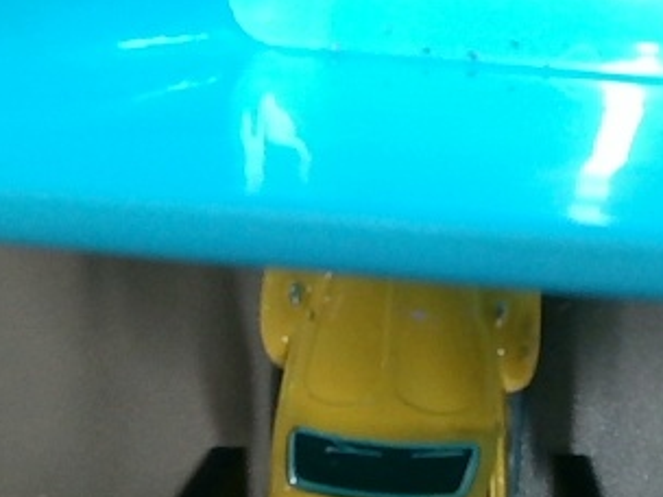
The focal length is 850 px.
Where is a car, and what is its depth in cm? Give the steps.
Location: (393, 445)
Edge pixels: (270, 494), (512, 496)
Size in pixels = √((512 - 270)² + (496 - 494)²) = 242 px
Actual size ≈ 3.8 cm
Distance = focal length × actual size / size in pixels = 850 × 3.8 / 242 = 13.3 cm
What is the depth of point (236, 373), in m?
0.17
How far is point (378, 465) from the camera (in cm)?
12.9
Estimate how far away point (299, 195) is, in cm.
9.3
